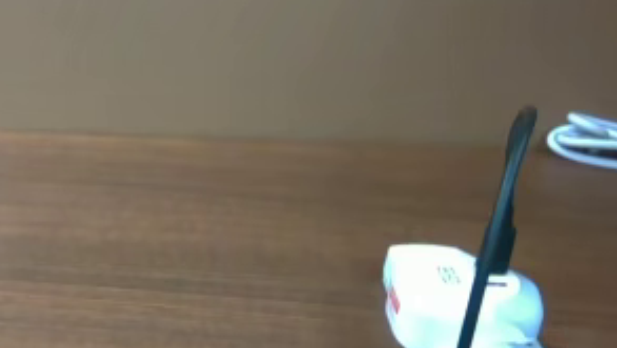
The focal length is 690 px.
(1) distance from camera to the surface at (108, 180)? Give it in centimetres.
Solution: The surface at (108, 180) sits about 54.0 centimetres away.
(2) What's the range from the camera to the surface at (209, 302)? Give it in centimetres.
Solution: About 41.5 centimetres.
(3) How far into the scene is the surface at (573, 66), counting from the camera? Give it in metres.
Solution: That's 0.657 metres.
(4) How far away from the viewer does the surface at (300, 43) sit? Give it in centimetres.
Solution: The surface at (300, 43) sits about 61.1 centimetres away.
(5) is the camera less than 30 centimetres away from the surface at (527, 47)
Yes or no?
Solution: no
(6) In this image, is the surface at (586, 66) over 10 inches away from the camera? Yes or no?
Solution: yes
